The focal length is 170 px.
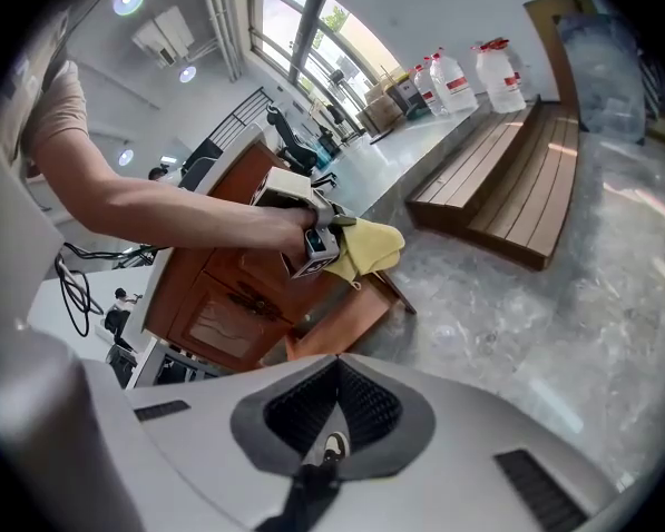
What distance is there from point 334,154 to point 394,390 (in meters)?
5.773

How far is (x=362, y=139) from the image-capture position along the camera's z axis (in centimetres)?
306.9

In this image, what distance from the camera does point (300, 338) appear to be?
82.8cm

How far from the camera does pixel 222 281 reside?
357 millimetres

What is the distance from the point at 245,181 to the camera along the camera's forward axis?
0.293m

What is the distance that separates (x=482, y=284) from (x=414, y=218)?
527 millimetres

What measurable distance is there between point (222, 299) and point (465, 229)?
902 mm

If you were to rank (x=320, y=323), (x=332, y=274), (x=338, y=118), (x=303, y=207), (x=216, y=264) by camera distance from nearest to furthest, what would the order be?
(x=303, y=207) → (x=216, y=264) → (x=332, y=274) → (x=320, y=323) → (x=338, y=118)

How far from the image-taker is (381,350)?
25.37 inches

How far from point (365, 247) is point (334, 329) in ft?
1.607

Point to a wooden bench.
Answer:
(524, 176)

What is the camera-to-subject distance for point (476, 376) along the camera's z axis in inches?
13.90

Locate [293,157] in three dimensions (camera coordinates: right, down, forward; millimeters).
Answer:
(-405, -1119, 1547)

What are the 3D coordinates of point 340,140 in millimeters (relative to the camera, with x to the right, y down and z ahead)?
(205, -3721, 4334)

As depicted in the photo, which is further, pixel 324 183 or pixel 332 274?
pixel 324 183

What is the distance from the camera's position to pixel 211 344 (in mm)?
413

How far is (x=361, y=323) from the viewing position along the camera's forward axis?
634 mm

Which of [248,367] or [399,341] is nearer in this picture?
[248,367]
